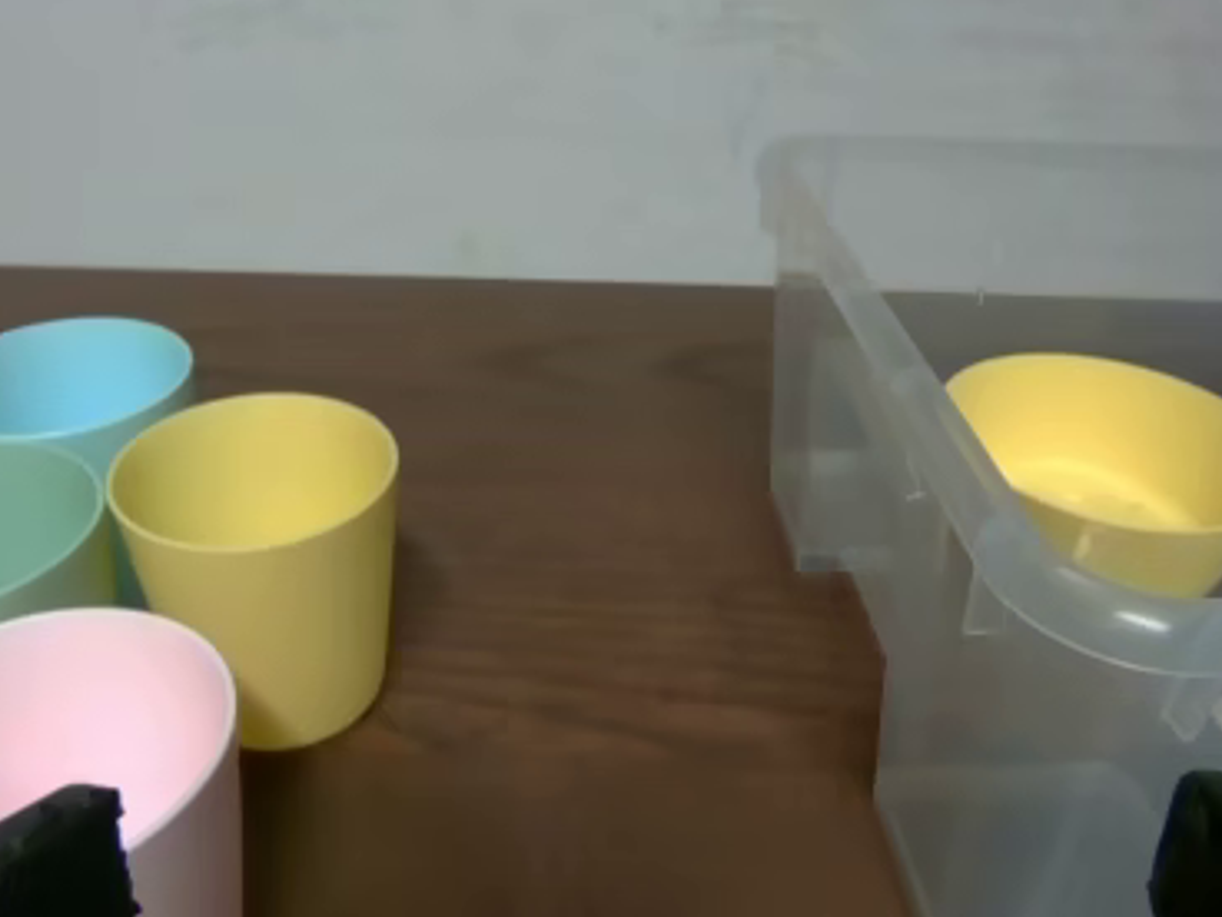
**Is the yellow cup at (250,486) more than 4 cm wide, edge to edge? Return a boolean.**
true

